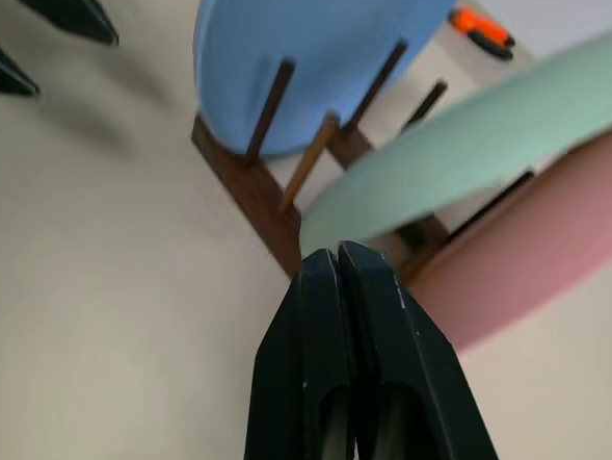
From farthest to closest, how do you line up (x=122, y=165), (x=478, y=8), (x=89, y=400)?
(x=478, y=8) > (x=122, y=165) > (x=89, y=400)

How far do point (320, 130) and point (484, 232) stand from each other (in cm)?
9.7

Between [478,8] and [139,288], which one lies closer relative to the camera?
[139,288]

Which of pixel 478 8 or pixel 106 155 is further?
pixel 478 8

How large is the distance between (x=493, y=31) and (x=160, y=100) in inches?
18.74

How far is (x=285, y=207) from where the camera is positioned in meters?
0.245

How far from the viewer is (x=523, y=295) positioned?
0.371ft

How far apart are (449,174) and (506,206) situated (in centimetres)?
2.9

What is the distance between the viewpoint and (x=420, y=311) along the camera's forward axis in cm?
7.1

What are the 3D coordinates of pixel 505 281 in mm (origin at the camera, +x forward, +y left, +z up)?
(117, -56, -15)

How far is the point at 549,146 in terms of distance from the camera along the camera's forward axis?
11.1 cm

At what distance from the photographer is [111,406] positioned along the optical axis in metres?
0.180

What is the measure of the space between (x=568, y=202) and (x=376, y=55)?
0.679 ft

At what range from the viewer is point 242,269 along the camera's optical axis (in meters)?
0.242

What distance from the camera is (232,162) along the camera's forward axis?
258mm

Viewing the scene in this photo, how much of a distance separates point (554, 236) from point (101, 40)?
20.2 cm

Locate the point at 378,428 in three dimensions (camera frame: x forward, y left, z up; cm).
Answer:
(6.0, -1.1, -2.9)

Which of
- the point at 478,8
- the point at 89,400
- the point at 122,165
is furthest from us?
the point at 478,8

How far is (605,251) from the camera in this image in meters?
0.101

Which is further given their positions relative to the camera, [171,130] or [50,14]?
[171,130]

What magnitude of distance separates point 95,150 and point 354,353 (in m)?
0.230

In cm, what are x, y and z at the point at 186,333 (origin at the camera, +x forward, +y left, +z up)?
(20.9, 6.1, -5.3)

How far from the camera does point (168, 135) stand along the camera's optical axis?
0.270m
